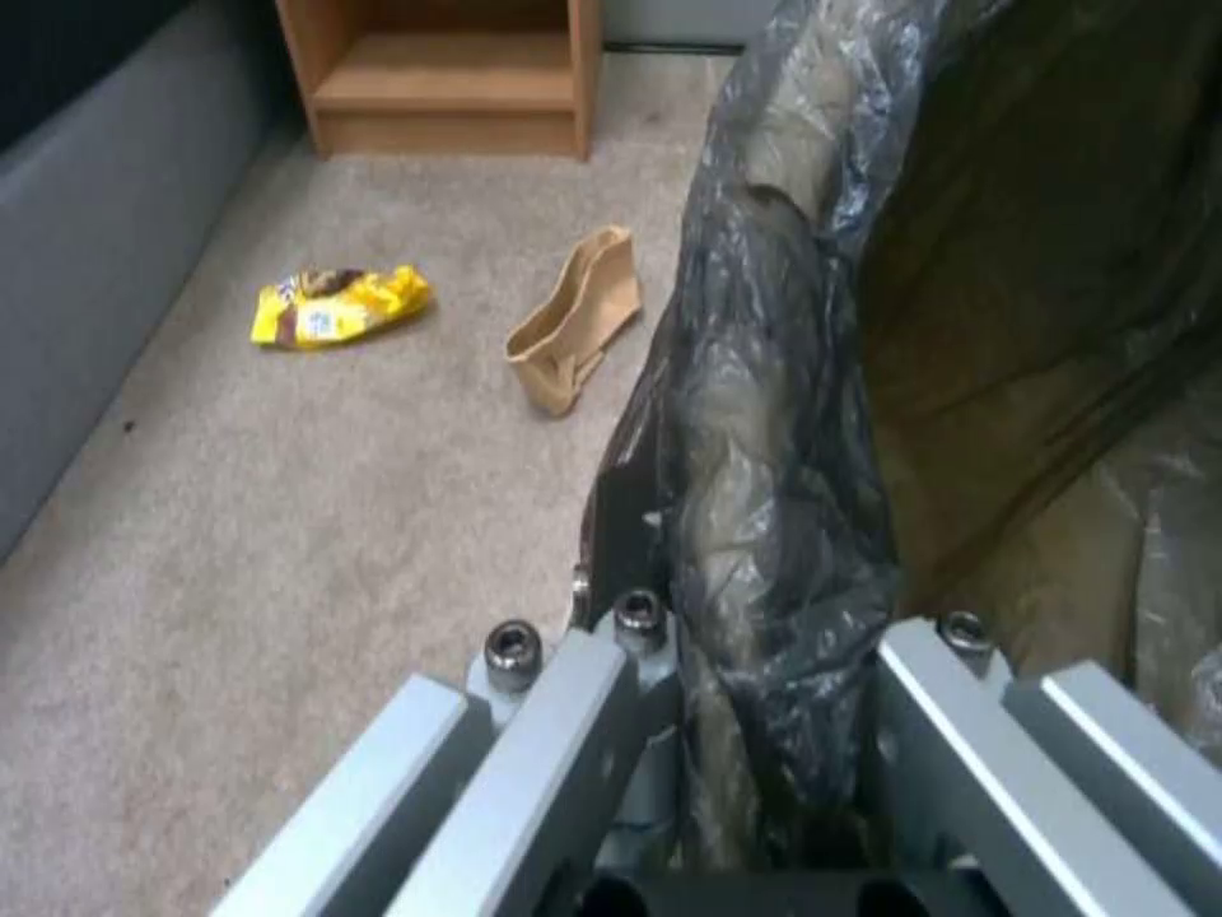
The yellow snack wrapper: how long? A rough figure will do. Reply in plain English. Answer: In the real world, the longest dimension of the yellow snack wrapper is about 0.18 m.
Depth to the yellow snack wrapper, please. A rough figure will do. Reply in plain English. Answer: The yellow snack wrapper has a depth from the camera of 0.66 m.
